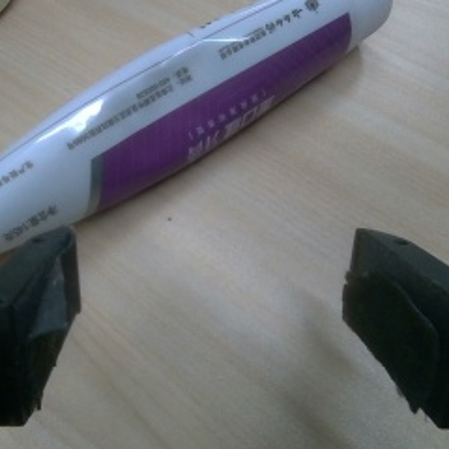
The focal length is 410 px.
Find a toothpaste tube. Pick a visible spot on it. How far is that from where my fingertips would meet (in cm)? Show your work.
Where the fingertips would meet: pixel (207, 255), depth ≈ 11.2 cm
Toothpaste tube: pixel (158, 115), depth ≈ 12.5 cm
Forward = object depth − fingertip depth = 12.5 − 11.2 = 1.3 cm
Right of the fingertips ≈ -1.4 cm
Down from the fingertips ≈ -4.2 cm
Total distance = √(forward² + right² + down²) = √(1.3² + (-1.4)² + (-4.2)²) = 4.6 cm
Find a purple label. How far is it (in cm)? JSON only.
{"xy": [180, 137], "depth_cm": 13.0}
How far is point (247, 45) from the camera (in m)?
0.130
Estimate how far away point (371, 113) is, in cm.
15.2
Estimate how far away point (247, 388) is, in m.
0.115
